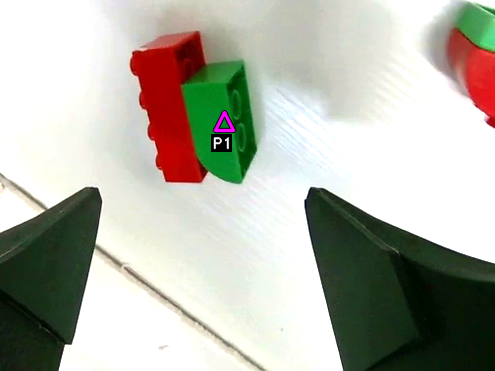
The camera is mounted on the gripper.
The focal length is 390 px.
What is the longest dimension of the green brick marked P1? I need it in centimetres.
5.3
